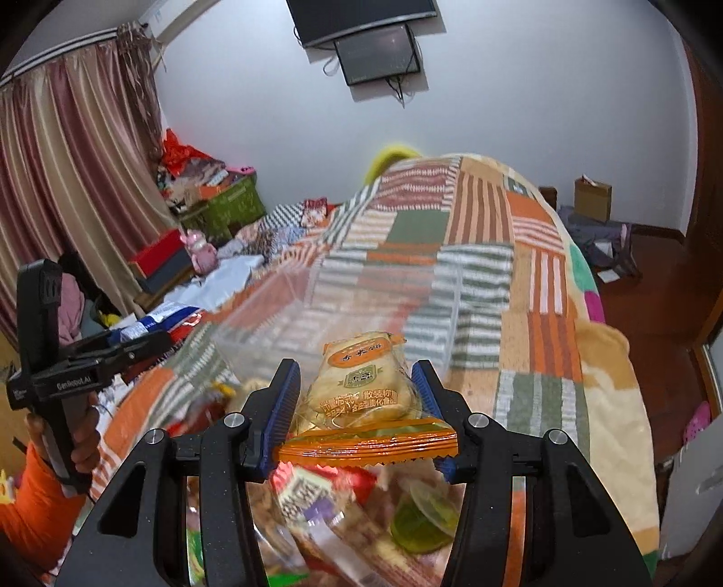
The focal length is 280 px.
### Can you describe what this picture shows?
A black gripper holds a wrapped snack above a clear container of packets on a bed with a patchwork cover, while a person in an orange sleeve holds another black gripper at the left.

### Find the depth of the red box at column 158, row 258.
About 102.9 cm from the camera.

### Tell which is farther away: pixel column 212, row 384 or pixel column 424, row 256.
It's pixel column 424, row 256.

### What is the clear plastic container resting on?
It is resting on the bed with the patchwork cover.

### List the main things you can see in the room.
There is a bed, striped curtains, a wall-mounted screen, a cardboard box, a pink toy, a clear container and some snack packets.

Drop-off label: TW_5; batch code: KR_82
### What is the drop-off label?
The drop-off label is TW_5.

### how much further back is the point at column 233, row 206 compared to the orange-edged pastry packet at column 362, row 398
152.4 cm farther.

